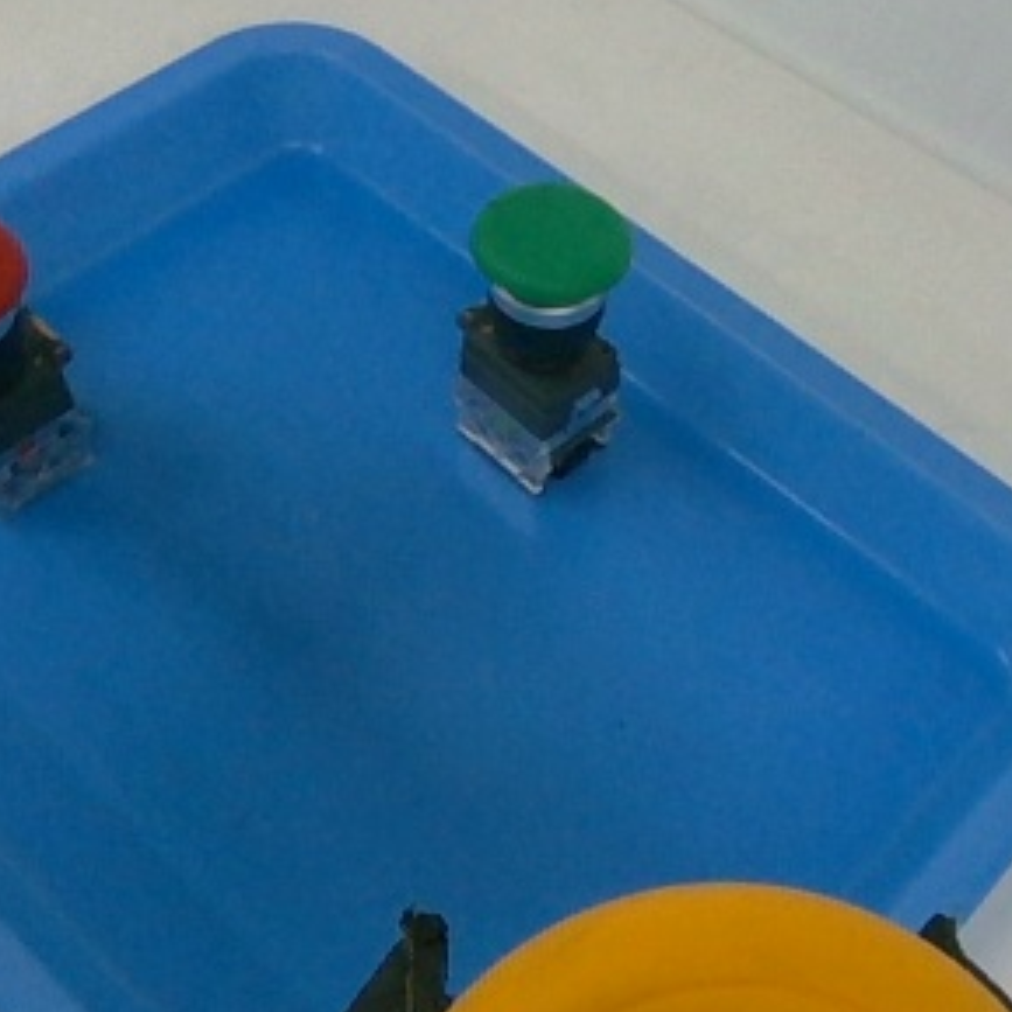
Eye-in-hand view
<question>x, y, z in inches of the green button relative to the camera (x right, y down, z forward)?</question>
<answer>(0.0, -3.8, 12.8)</answer>
